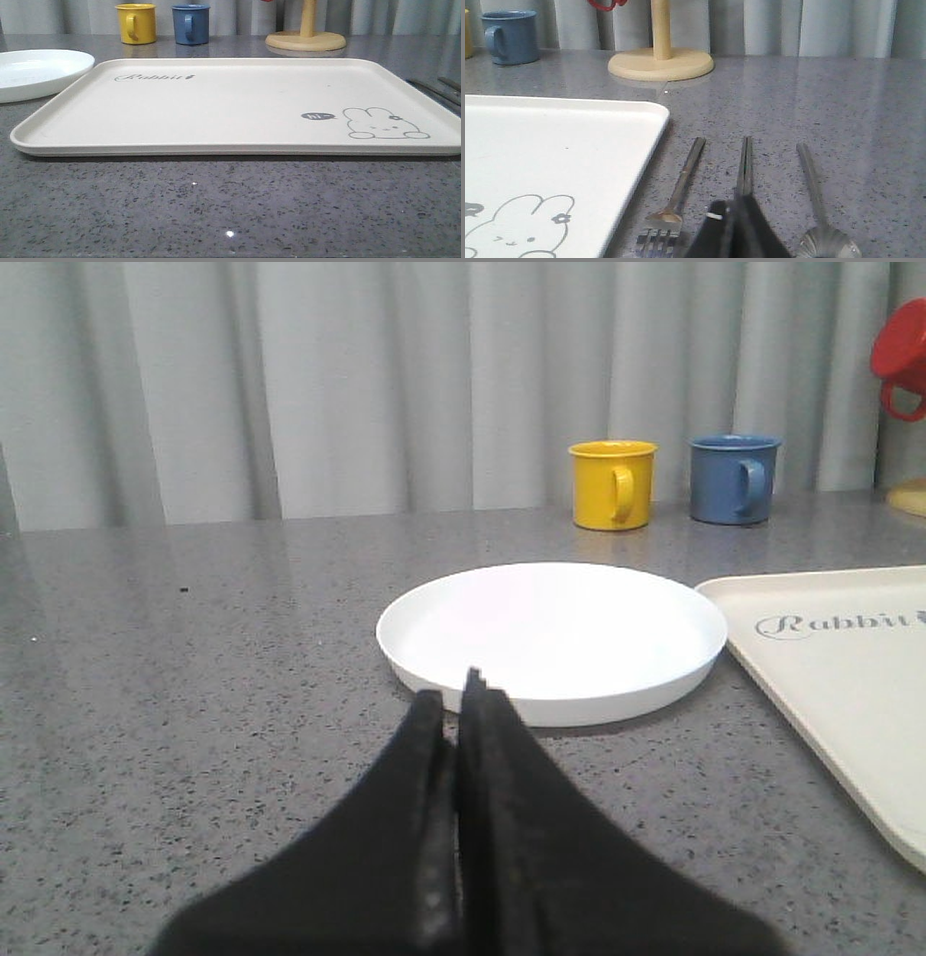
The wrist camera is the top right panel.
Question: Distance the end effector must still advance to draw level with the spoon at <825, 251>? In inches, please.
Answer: That'd be 4.4 inches.

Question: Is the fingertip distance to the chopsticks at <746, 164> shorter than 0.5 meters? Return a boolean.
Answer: True

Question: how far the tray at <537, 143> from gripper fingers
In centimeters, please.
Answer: It measures 31.7 centimeters.

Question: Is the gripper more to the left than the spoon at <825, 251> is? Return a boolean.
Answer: True

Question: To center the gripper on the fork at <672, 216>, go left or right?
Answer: Left, judging by the image.

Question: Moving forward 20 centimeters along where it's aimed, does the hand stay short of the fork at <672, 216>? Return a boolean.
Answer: False

